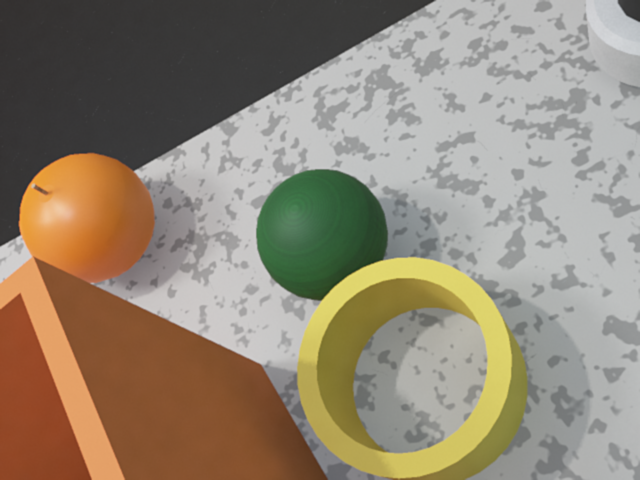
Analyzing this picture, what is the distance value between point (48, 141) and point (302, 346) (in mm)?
1279

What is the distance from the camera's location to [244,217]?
0.43 metres

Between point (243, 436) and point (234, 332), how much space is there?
0.11 meters

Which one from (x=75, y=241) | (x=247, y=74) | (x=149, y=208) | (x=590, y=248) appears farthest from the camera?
(x=247, y=74)

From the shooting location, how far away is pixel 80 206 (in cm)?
38.9

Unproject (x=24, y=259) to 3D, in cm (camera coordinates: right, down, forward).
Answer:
(-20.1, 1.3, 48.5)

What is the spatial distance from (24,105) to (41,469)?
1361 mm

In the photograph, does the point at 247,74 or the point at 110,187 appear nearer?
the point at 110,187

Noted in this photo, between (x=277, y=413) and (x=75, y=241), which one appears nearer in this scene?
(x=277, y=413)

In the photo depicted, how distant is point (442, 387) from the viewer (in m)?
0.34

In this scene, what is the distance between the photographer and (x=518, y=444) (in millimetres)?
320

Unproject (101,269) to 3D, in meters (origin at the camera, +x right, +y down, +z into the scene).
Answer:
(-0.124, 0.017, 0.406)

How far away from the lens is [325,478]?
345 millimetres

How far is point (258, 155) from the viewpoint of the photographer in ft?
1.44

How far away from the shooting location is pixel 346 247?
0.33 meters

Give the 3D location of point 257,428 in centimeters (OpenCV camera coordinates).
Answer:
(-2.7, 8.3, 31.2)

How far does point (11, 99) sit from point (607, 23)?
1.47 m

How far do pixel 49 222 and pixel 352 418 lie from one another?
196mm

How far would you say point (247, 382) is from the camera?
344 millimetres

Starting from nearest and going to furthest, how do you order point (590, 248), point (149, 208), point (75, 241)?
point (590, 248) < point (75, 241) < point (149, 208)

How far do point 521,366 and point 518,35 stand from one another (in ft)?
0.63

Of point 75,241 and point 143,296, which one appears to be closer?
point 75,241

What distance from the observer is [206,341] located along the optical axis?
1.096 feet
